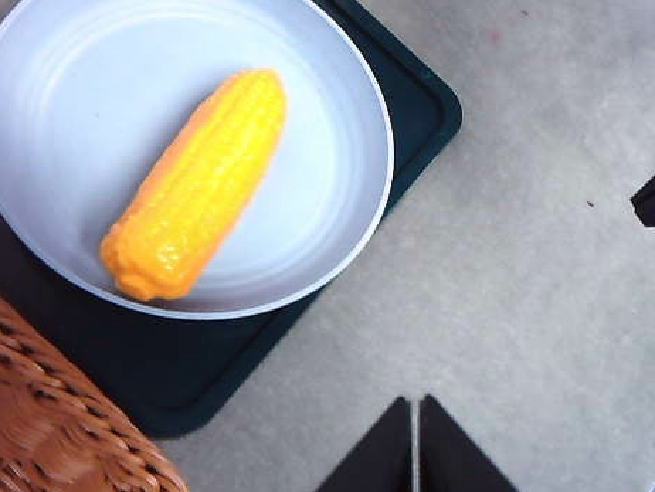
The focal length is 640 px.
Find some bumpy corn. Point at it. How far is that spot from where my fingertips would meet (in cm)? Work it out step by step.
Where the fingertips would meet: at (421, 413), depth ≈ 12.3 cm
Bumpy corn: at (193, 197), depth ≈ 29.9 cm
Forward = object depth - fingertip depth = 29.9 - 12.3 = 17.6 cm
Right of the fingertips ≈ -10.4 cm
Down from the fingertips ≈ -5.8 cm
Total distance = sqrt(forward^2 + right^2 + down^2) = sqrt(17.6^2 + (-10.4)^2 + (-5.8)^2) = 21.2 cm
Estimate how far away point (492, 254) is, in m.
0.406
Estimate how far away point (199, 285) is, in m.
0.328
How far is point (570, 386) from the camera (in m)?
0.396
